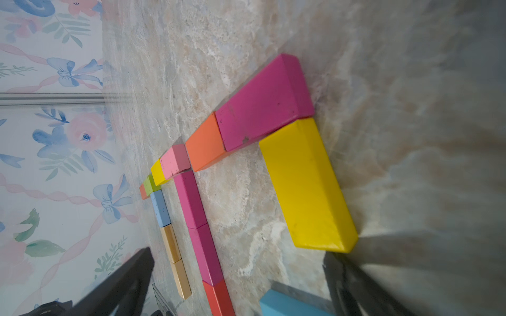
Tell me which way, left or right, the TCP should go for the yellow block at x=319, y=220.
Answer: right
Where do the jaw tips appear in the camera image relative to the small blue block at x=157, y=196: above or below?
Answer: Below.
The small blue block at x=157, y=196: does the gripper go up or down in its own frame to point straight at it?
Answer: Down.
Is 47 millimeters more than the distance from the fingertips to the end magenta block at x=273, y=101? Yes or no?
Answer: No.
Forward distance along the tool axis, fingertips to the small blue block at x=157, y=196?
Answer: About 19.1 centimeters.
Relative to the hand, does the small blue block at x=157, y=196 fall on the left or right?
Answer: Left!
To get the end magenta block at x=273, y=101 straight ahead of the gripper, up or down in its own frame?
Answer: Up.
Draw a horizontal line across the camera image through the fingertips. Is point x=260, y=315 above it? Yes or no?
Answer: No.
